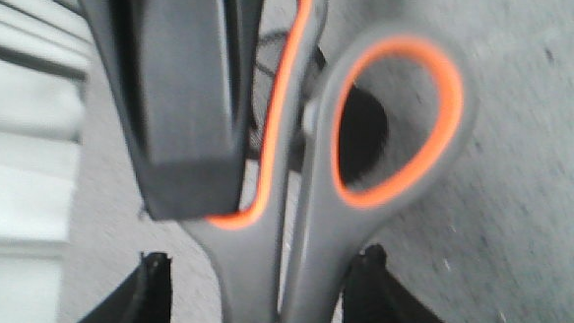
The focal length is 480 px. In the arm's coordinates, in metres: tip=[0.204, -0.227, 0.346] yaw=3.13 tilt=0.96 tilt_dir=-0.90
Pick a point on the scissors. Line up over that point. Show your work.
Scissors: at (338, 209)
Going straight down, the gripper lands at: (257, 287)
Gap right in the picture ≈ 0.024 m
Gap up in the picture ≈ 0.016 m
Picture right, in the arm's axes = (cos(yaw), sin(yaw)) = (cos(3.13), sin(3.13)) = (-1.000, 0.012)
Picture up, in the arm's axes = (-sin(yaw), cos(yaw)) = (-0.012, -1.000)
Move = gap right × picture right + gap up × picture up = 0.024 × (-1.000, 0.012) + 0.016 × (-0.012, -1.000) = (-0.024, -0.016) m
Target = tip + move = (0.204, -0.227) + (-0.024, -0.016) = (0.180, -0.243) m
Length of the move = √((-0.024)² + (-0.016)²) = 0.029 m
Already lined up (within 0.02 m)? 0.029 ≥ 0.02, so no
